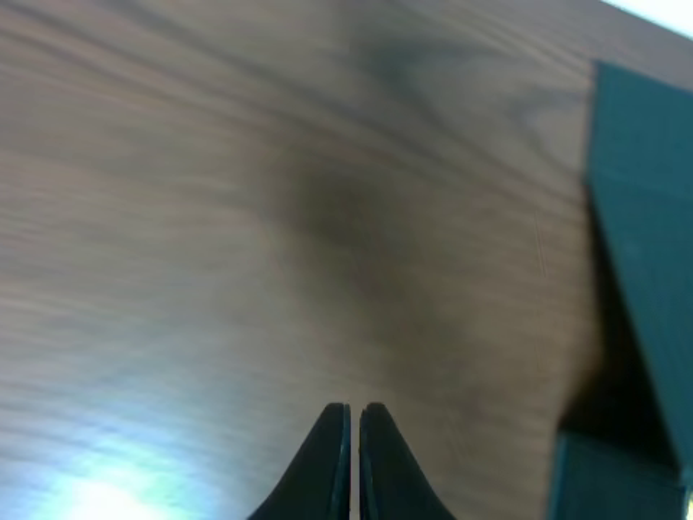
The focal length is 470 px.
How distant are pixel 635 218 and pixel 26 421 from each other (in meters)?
0.340

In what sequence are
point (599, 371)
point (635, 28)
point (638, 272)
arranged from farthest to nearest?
point (635, 28) > point (599, 371) > point (638, 272)

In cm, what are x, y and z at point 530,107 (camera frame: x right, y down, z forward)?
(11.5, -9.5, 29.1)

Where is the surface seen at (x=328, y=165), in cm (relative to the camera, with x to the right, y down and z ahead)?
(-1.0, -5.2, 25.8)

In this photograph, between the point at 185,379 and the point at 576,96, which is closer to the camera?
the point at 185,379

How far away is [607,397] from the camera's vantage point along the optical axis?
0.282 meters

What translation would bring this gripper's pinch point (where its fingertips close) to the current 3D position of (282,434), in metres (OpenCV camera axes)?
(-0.033, 0.054, 0.143)

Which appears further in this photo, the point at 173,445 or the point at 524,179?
the point at 524,179

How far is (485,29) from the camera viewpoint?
0.950ft

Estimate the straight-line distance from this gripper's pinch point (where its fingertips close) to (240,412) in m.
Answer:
0.155

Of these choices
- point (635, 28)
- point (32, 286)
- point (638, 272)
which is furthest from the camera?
point (635, 28)

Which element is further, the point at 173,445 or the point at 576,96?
the point at 576,96

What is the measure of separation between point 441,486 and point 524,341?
0.309 ft

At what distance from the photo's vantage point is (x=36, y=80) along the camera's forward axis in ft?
0.752

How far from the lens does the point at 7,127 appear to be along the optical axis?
0.224m

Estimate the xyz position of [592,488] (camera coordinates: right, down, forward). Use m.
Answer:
(0.130, 0.121, 0.243)

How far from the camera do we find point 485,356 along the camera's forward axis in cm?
26.7

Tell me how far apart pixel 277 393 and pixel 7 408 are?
12.1cm

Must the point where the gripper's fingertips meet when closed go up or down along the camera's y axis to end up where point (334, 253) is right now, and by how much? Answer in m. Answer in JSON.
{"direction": "up", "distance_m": 0.037}

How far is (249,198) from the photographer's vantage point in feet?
0.808

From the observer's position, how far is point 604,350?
285 mm

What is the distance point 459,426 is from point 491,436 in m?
0.021

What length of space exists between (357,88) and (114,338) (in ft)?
0.602

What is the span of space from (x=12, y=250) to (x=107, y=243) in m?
0.041

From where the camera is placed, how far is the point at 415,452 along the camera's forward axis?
0.827 feet

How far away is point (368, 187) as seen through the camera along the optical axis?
261 millimetres

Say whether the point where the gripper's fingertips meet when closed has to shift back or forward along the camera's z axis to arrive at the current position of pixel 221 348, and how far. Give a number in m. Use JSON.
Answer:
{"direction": "forward", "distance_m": 0.140}
